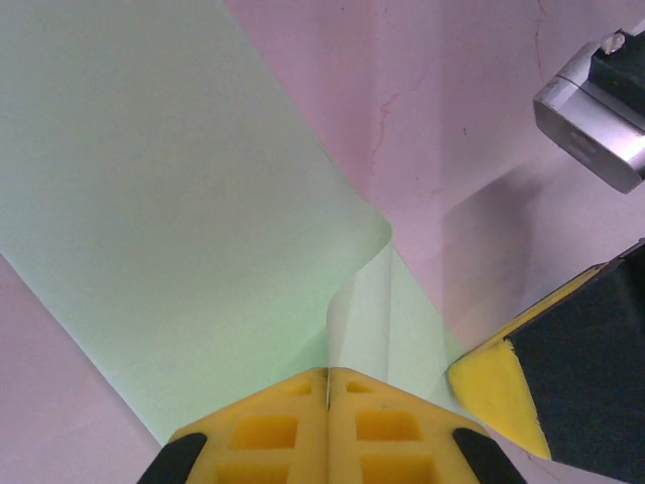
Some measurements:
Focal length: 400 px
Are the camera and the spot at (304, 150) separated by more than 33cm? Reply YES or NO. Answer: NO
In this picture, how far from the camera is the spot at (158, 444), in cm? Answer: 10.8cm
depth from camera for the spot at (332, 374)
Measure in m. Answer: 0.086m
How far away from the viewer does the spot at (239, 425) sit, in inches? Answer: 2.6in
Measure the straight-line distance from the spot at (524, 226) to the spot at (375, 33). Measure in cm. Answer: 11.0cm
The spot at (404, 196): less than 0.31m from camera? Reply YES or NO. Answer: YES
